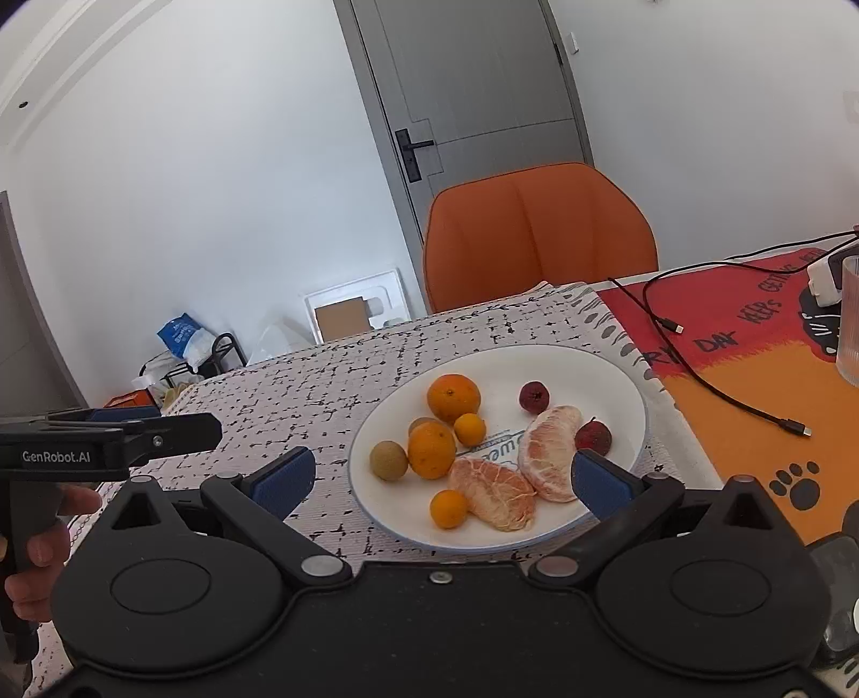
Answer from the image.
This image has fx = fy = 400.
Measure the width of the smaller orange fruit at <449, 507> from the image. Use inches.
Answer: 0.9 inches
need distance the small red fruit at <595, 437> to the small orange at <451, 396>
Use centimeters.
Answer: 11.6 centimeters
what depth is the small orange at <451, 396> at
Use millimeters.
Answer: 311 millimeters
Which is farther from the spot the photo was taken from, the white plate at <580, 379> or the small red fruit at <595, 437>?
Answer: the white plate
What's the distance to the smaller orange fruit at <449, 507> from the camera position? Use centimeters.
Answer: 22.8 centimeters
